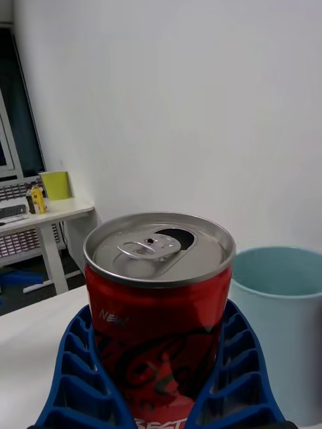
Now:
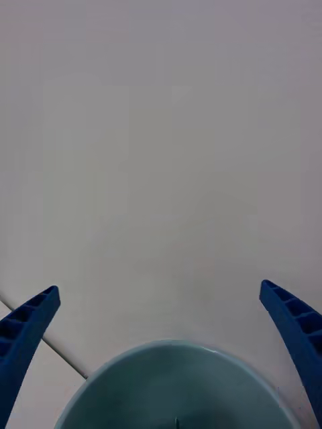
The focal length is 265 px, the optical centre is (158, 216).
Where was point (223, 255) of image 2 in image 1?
[305, 194]
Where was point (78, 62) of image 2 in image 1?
[231, 113]
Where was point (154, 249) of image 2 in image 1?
[269, 199]
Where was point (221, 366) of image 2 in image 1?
[307, 256]
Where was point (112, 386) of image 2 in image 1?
[247, 263]
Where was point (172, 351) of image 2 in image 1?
[279, 250]
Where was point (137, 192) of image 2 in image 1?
[261, 171]
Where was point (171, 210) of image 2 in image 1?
[278, 177]
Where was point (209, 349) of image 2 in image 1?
[300, 247]
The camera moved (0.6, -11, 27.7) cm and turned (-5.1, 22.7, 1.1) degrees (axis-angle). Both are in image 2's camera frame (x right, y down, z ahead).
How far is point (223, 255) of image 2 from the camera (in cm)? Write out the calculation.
Same point in image 1: (305, 194)
Lens distortion: small
With the camera's turn undone = (305, 194) rotated by (5.1, -22.7, -1.1) degrees = (188, 172)
Shift in y = 172 - 255 = -83 px
Pixels from centre = 172 - 216 = -44 px
Depth = (focal length × move down - pixels from centre × move ahead) / shift = (265 × (-11) - (-44) × 27.7) / (-83) = (-2915 - (-1218.8)) / (-83) = -1696.2 / (-83) = 20.4 cm
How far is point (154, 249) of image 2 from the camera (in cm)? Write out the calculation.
Same point in image 1: (269, 199)
Lens distortion: small
With the camera's turn undone = (269, 199) rotated by (5.1, -22.7, -1.1) degrees = (158, 176)
Shift in y = 176 - 249 = -73 px
Pixels from centre = 176 - 216 = -40 px
Depth = (focal length × move down - pixels from centre × move ahead) / shift = (265 × (-11) - (-40) × 27.7) / (-73) = (-2915 - (-1108)) / (-73) = -1807 / (-73) = 24.8 cm
